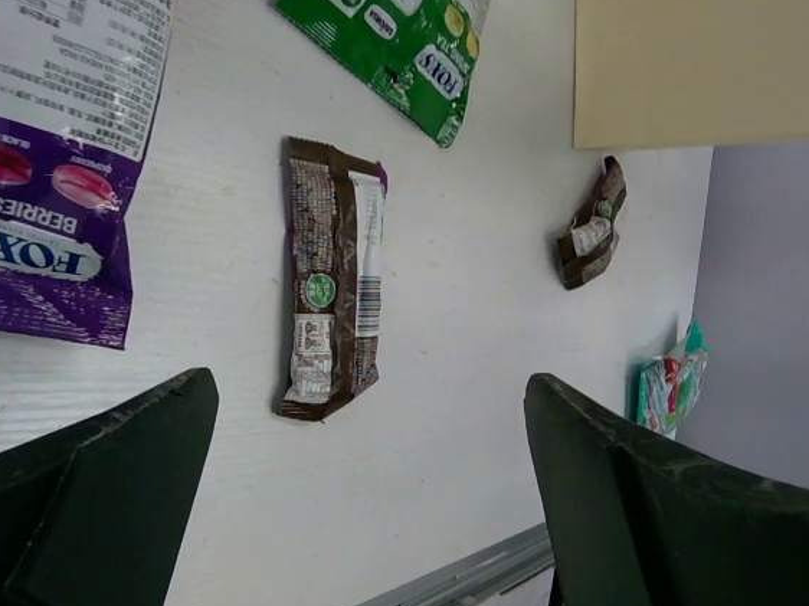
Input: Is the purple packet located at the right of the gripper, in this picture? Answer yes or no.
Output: no
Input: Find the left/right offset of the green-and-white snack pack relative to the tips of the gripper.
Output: The lateral offset of the green-and-white snack pack from the gripper fingertips is 12 millimeters right.
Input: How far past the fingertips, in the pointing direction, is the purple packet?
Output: The forward offset of the purple packet from the gripper's fingertips along the gripper's axis is 79 millimeters.
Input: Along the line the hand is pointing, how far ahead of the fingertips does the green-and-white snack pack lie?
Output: Counting only the direction the gripper points, the green-and-white snack pack is ahead of the jaw tips by 212 millimeters.
